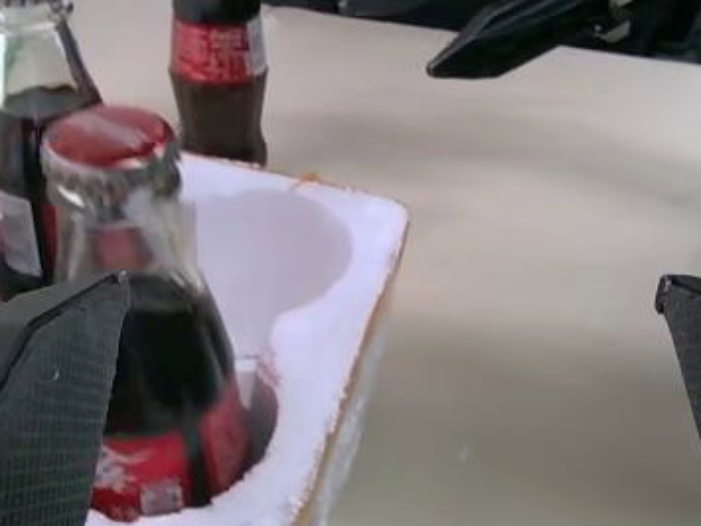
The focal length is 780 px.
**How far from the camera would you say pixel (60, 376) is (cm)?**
7.7 cm.

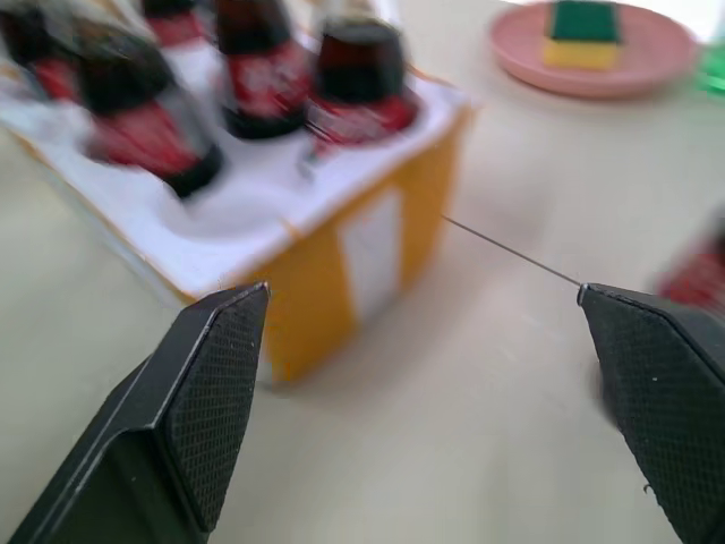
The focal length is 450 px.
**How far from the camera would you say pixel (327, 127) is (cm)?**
19.5 cm.

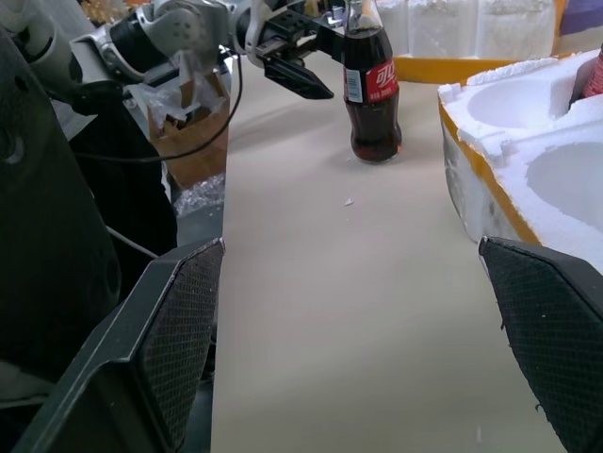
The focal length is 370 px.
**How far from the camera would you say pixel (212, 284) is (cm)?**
8.9 cm.

